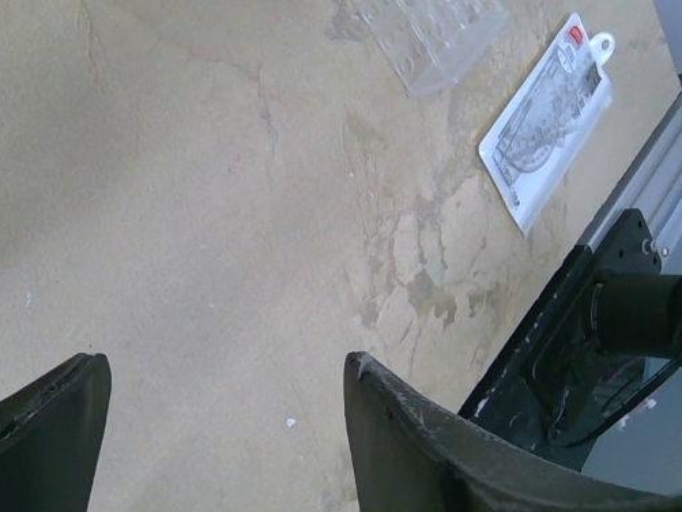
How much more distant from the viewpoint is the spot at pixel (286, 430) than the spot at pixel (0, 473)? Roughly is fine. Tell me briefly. 24 cm behind.
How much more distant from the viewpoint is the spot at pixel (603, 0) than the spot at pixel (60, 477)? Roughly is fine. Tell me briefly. 43 cm behind.
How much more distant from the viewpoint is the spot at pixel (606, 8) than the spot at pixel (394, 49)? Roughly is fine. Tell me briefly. 16 cm behind.
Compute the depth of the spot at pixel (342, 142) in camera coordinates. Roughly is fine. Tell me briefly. Estimated at 34 cm.
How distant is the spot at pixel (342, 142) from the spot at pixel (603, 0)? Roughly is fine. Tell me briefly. Best guess: 32 cm.
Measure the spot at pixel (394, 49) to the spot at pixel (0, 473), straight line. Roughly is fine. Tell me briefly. Around 34 cm, point to point.
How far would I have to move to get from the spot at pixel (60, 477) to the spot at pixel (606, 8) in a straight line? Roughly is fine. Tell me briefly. About 57 cm, straight-line.
